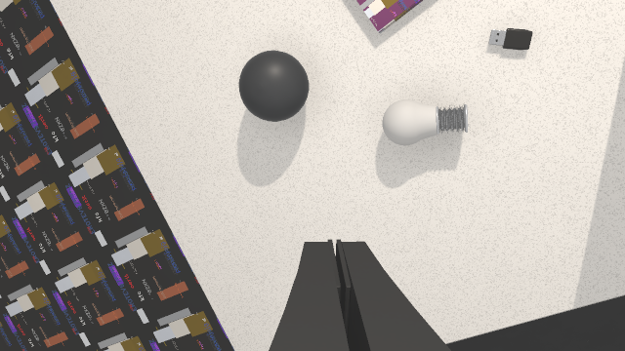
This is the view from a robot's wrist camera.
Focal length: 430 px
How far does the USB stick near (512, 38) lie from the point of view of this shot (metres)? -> About 0.366 metres from the camera.
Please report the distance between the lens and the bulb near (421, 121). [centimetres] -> Around 37.3 centimetres.
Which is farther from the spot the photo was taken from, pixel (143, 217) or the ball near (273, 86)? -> Pixel (143, 217), I'd say.
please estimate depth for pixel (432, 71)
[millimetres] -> Somewhere near 397 millimetres.
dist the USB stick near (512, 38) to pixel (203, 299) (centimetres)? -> The distance is about 126.1 centimetres.
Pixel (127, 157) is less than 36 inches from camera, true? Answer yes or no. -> No
